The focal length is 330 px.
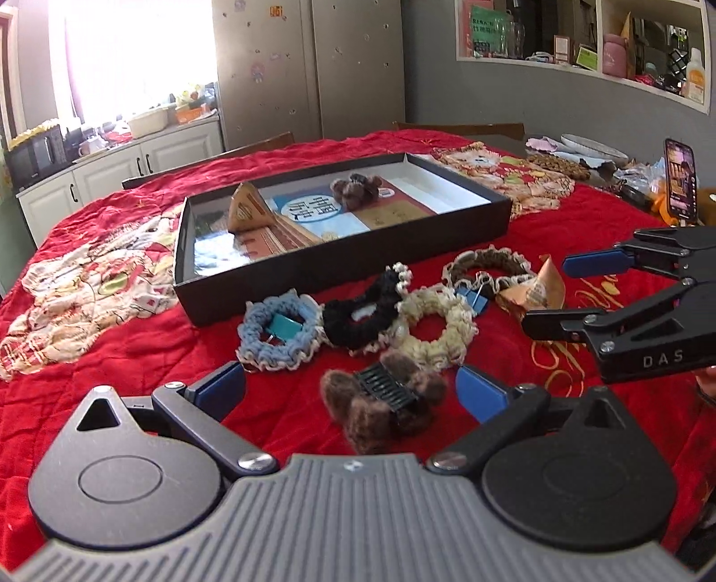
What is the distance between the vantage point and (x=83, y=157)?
4.318 ft

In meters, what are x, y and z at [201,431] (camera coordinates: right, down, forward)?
(-0.038, 0.036, 0.071)

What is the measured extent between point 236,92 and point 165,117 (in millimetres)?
664

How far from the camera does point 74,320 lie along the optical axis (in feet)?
0.81

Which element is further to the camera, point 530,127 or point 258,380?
point 530,127

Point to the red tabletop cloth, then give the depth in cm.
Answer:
(134,349), 21.6 cm

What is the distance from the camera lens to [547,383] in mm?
176

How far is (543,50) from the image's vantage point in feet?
3.13

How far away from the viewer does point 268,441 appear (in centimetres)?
16.1

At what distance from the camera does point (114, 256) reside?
13.65 inches

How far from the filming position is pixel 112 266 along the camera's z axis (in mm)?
323

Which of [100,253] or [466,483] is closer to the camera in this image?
[466,483]

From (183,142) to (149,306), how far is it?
5.419 feet

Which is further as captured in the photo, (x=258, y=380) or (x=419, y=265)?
(x=419, y=265)

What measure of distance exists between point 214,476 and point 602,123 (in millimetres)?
1156

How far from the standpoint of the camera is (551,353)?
0.633ft

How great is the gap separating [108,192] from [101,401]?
76.95 inches

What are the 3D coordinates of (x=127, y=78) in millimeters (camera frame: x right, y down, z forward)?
(-1473, -1336, 1460)
